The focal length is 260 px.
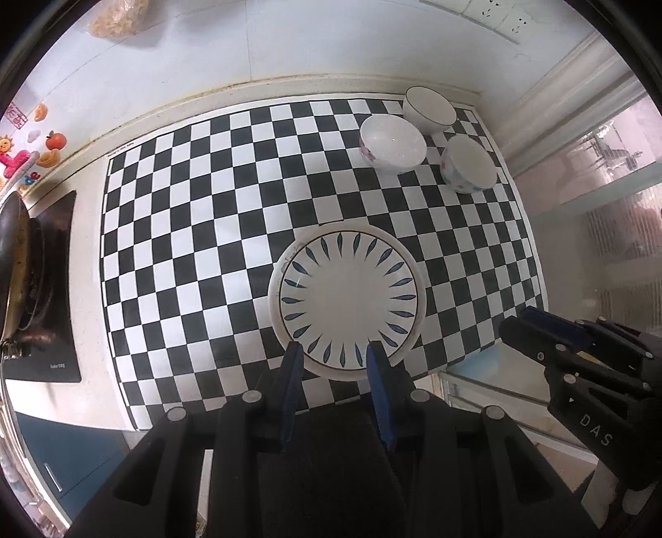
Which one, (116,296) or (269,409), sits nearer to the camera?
(269,409)

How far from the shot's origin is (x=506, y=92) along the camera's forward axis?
1.287ft

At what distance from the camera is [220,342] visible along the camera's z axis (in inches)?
12.93

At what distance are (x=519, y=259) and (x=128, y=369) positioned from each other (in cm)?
76.2

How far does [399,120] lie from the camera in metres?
0.362

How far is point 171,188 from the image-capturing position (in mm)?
344

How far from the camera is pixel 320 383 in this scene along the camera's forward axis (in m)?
0.343

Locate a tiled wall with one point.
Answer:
(248,50)

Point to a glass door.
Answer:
(600,207)

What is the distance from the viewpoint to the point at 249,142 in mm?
374

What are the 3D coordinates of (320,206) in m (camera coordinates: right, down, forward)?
(-0.019, -0.112, 0.378)

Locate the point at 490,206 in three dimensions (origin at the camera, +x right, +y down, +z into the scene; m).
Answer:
(0.320, -0.149, 0.436)

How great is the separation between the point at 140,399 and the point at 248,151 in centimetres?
44.9

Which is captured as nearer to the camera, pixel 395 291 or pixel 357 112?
pixel 395 291

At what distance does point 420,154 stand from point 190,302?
42.0 centimetres

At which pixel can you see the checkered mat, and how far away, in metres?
(199, 232), 0.344 metres

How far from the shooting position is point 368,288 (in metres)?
0.331

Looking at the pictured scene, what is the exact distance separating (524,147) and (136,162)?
86.9 centimetres

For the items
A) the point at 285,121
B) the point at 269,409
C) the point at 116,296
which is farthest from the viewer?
the point at 285,121

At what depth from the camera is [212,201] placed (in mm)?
352
